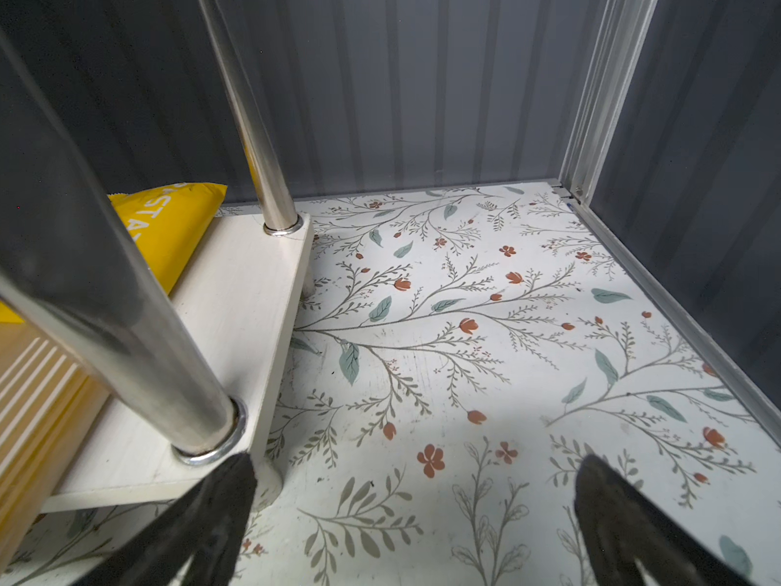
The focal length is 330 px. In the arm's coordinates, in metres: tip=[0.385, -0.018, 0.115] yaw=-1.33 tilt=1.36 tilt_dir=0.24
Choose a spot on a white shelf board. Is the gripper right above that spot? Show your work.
White shelf board: pixel (237, 291)
Going straight down, the gripper lands at: (419, 576)
Offset right in the image ≈ -0.115 m
Offset up in the image ≈ 0.118 m
Image right, in the arm's axes = (cos(yaw), sin(yaw)) = (cos(-1.33), sin(-1.33)) = (0.238, -0.971)
Image up, in the arm's axes = (-sin(yaw), cos(yaw)) = (0.971, 0.238)
Move = offset right × image right + offset up × image up = -0.115 × (0.238, -0.971) + 0.118 × (0.971, 0.238) = (0.087, 0.140) m
Target = tip + move = (0.385, -0.018) + (0.087, 0.140) = (0.472, 0.122) m
Distance to move = √(0.087² + 0.140²) = 0.165 m
Lined up (within 0.02 m)? 0.165 ≥ 0.02, so no
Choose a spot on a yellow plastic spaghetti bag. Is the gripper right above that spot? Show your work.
Yellow plastic spaghetti bag: pixel (165, 216)
Going straight down, the gripper lands at: (419, 576)
Offset right in the image ≈ -0.171 m
Offset up in the image ≈ 0.157 m
Image right, in the arm's axes = (cos(yaw), sin(yaw)) = (cos(-1.33), sin(-1.33)) = (0.238, -0.971)
Image up, in the arm's axes = (-sin(yaw), cos(yaw)) = (0.971, 0.238)
Move = offset right × image right + offset up × image up = -0.171 × (0.238, -0.971) + 0.157 × (0.971, 0.238) = (0.112, 0.203) m
Target = tip + move = (0.385, -0.018) + (0.112, 0.203) = (0.497, 0.185) m
Distance to move = √(0.112² + 0.203²) = 0.232 m
Lined up (within 0.02 m)? 0.232 ≥ 0.02, so no
